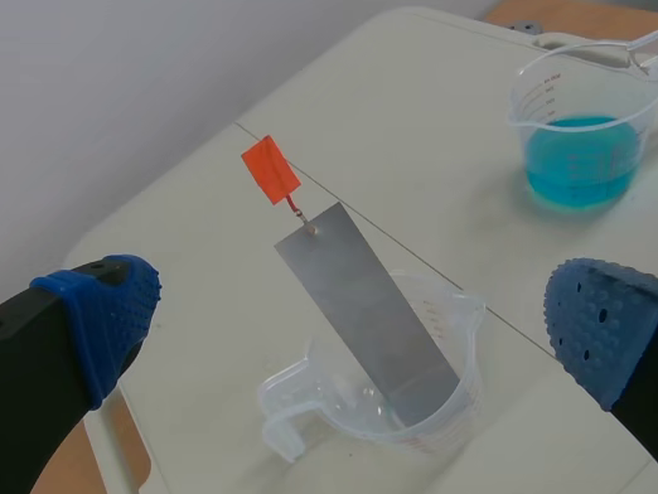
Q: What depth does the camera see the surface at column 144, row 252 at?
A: 51 centimetres
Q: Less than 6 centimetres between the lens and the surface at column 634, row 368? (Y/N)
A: N
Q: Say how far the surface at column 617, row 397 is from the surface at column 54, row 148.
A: 70 centimetres
